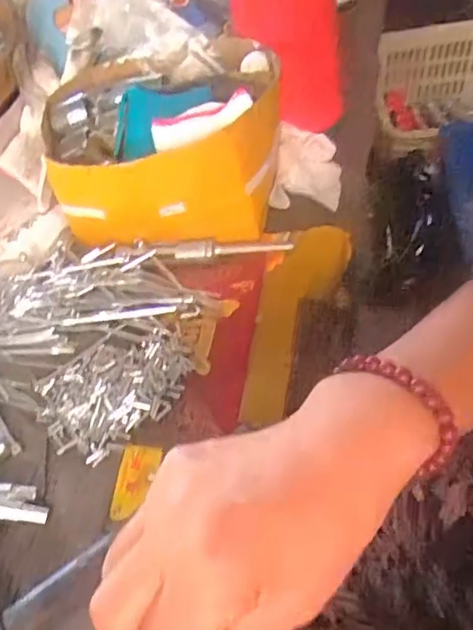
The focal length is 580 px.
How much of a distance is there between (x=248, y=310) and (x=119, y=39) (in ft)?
0.832

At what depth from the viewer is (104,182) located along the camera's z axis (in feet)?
1.313

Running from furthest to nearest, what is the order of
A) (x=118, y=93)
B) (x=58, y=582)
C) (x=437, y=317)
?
(x=118, y=93) → (x=437, y=317) → (x=58, y=582)

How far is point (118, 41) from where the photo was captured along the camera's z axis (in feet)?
1.548

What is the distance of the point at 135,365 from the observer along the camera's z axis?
382 mm

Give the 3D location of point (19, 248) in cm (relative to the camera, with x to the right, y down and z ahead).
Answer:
(-19.0, -5.9, 49.3)

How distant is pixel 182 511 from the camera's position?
227 mm

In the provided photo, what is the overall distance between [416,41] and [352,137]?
17.87 inches

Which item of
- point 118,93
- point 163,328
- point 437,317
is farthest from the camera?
point 118,93

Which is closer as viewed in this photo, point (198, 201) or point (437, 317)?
point (437, 317)

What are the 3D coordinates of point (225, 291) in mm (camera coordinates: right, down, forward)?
(-8, -17, 413)

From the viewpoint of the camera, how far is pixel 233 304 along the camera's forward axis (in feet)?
1.335

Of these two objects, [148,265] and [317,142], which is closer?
[148,265]

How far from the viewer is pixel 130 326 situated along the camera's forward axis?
1.339 ft

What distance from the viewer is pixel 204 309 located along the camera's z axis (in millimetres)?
405

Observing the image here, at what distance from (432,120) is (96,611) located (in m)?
1.285

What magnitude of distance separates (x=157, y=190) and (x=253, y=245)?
81 millimetres

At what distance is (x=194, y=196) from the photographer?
40.7 cm

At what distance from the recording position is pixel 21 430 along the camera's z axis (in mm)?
369

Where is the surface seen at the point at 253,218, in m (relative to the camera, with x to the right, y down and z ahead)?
(0.012, -0.070, 0.429)

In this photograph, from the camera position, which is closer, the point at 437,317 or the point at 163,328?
the point at 437,317

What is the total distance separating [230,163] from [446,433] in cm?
21.9

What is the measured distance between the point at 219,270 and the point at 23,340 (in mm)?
154
